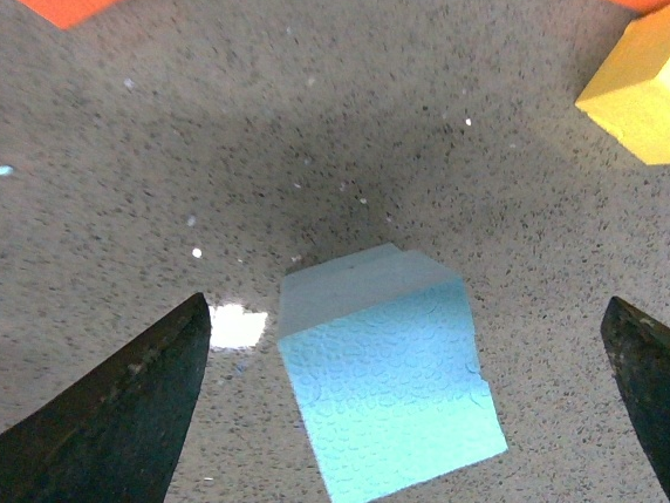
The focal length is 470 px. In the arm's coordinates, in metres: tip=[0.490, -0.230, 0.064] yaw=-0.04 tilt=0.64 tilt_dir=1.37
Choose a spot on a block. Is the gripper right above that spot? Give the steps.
Block: at (660, 93)
Where the gripper would land: (381, 304)
Gap right in the image ≈ 0.131 m
Gap up in the image ≈ 0.091 m
Image right, in the arm's axes = (cos(yaw), sin(yaw)) = (cos(-0.04), sin(-0.04)) = (0.999, -0.040)
Image up, in the arm's axes = (-sin(yaw), cos(yaw)) = (0.040, 0.999)
Move = gap right × image right + gap up × image up = 0.131 × (0.999, -0.040) + 0.091 × (0.040, 0.999) = (0.135, 0.086) m
Goal = tip + move = (0.490, -0.230) + (0.135, 0.086) = (0.625, -0.144) m
Distance to move = √(0.135² + 0.086²) = 0.160 m
Lined up (within 0.02 m)? 0.160 ≥ 0.02, so no
